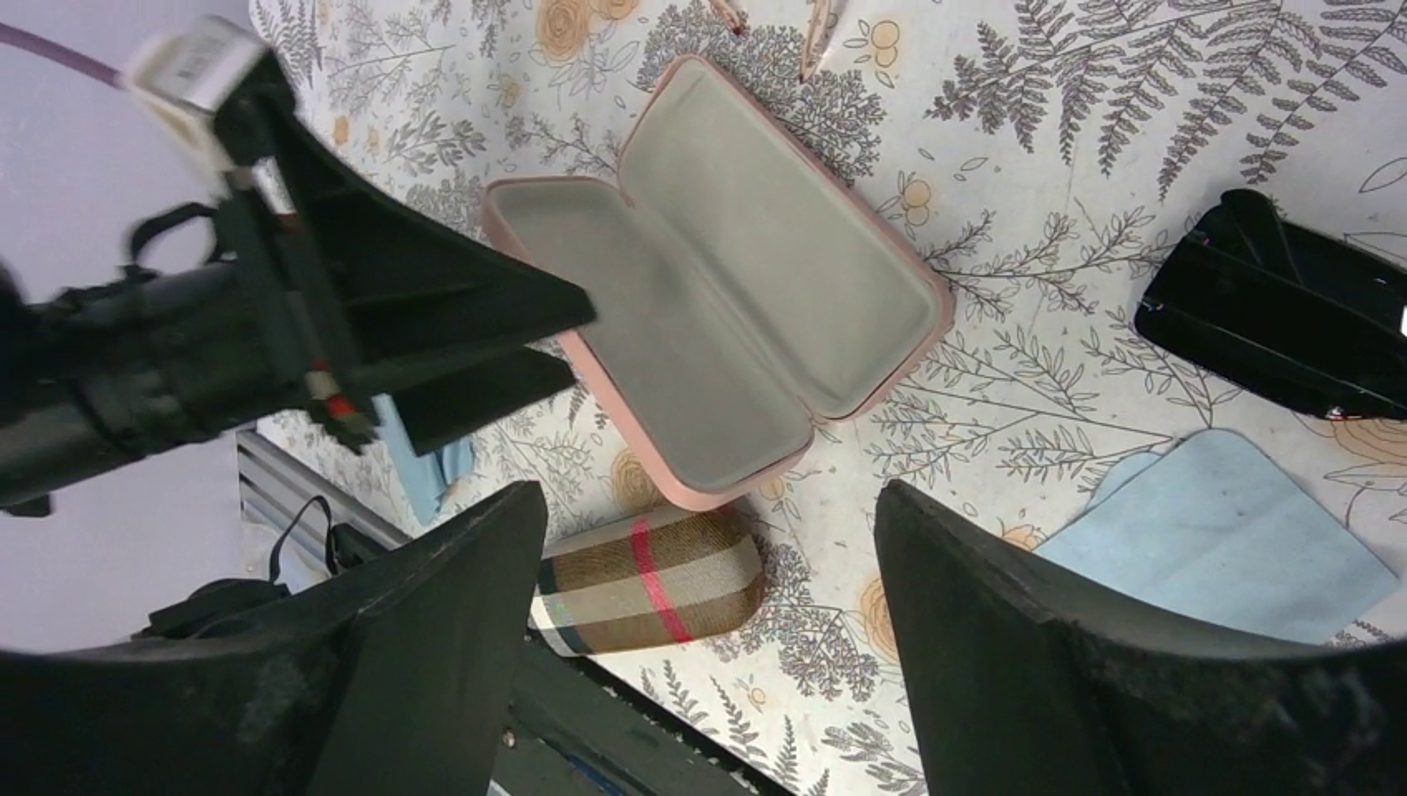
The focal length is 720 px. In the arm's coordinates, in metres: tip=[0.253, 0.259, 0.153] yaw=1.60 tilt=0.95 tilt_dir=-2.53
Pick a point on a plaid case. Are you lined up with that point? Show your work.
Plaid case: pixel (647, 581)
Spot straight below the gripper: (953, 415)
Gap right in the image ≈ -0.118 m
Gap up in the image ≈ -0.080 m
Image right, in the arm's axes = (cos(yaw), sin(yaw)) = (cos(1.60), sin(1.60)) = (-0.029, 1.000)
Image up, in the arm's axes = (-sin(yaw), cos(yaw)) = (-1.000, -0.029)
Move = gap right × image right + gap up × image up = -0.118 × (-0.029, 1.000) + (-0.080) × (-1.000, -0.029) = (0.083, -0.116) m
New position = tip + move = (0.253, 0.259) + (0.083, -0.116) = (0.336, 0.143) m
Distance to move = √(0.083² + (-0.116)²) = 0.143 m
Lined up (within 0.02 m)? 0.143 ≥ 0.02, so no
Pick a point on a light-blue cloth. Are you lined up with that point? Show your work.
Light-blue cloth: pixel (1198, 534)
Spot straight below the gripper: (953, 415)
Gap right in the image ≈ 0.078 m
Gap up in the image ≈ -0.031 m
Image right, in the arm's axes = (cos(yaw), sin(yaw)) = (cos(1.60), sin(1.60)) = (-0.029, 1.000)
Image up, in the arm's axes = (-sin(yaw), cos(yaw)) = (-1.000, -0.029)
Move = gap right × image right + gap up × image up = 0.078 × (-0.029, 1.000) + (-0.031) × (-1.000, -0.029) = (0.029, 0.079) m
New position = tip + move = (0.253, 0.259) + (0.029, 0.079) = (0.282, 0.338) m
Distance to move = √(0.029² + 0.079²) = 0.084 m
Lined up (within 0.02 m)? 0.084 ≥ 0.02, so no
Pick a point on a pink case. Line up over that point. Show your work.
Pink case: pixel (701, 249)
Spot straight below the gripper: (953, 415)
Gap right in the image ≈ -0.116 m
Gap up in the image ≈ 0.066 m
Image right, in the arm's axes = (cos(yaw), sin(yaw)) = (cos(1.60), sin(1.60)) = (-0.029, 1.000)
Image up, in the arm's axes = (-sin(yaw), cos(yaw)) = (-1.000, -0.029)
Move = gap right × image right + gap up × image up = -0.116 × (-0.029, 1.000) + 0.066 × (-1.000, -0.029) = (-0.063, -0.118) m
New position = tip + move = (0.253, 0.259) + (-0.063, -0.118) = (0.190, 0.141) m
Distance to move = √((-0.063)² + (-0.118)²) = 0.134 m
Already lined up (within 0.02 m)? 0.134 ≥ 0.02, so no
